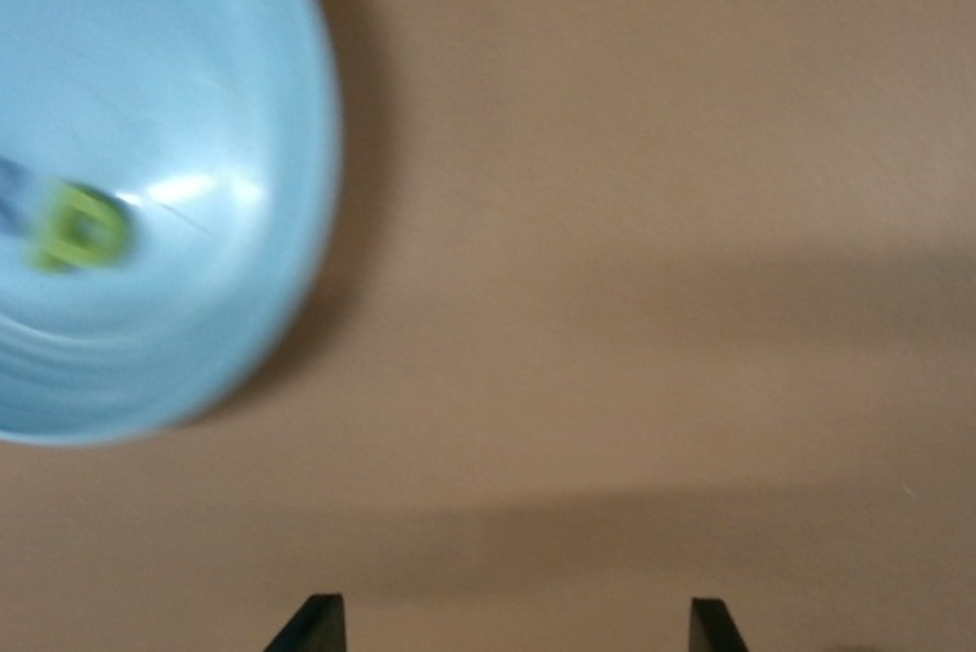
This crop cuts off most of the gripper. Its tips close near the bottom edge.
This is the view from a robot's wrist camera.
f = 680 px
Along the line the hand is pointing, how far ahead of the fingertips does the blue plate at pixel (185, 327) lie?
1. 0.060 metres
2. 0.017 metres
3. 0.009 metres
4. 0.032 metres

1.

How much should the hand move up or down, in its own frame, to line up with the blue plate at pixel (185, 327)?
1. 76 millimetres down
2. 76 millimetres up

2.

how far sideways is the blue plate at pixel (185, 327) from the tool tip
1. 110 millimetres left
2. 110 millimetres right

1.

